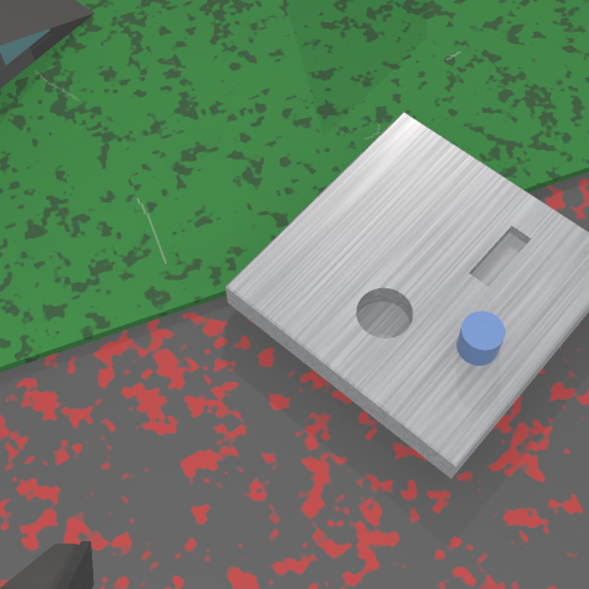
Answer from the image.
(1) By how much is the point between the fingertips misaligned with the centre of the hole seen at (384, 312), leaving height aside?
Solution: Approximately 7 centimetres.
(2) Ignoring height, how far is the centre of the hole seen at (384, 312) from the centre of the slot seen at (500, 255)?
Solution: Approximately 3 centimetres.
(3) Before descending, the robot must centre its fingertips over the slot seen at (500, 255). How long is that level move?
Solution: Approximately 9 centimetres.
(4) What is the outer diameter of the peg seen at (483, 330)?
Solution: Approximately 1 centimetre.
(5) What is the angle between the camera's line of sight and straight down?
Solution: Approximately 28 degrees.
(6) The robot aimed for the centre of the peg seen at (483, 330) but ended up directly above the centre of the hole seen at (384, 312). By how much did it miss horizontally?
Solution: Approximately 2 centimetres.
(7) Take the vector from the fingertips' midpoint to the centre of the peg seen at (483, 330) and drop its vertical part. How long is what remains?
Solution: Approximately 7 centimetres.
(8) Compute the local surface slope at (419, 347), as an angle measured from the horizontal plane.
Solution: Approximately 0 degrees.
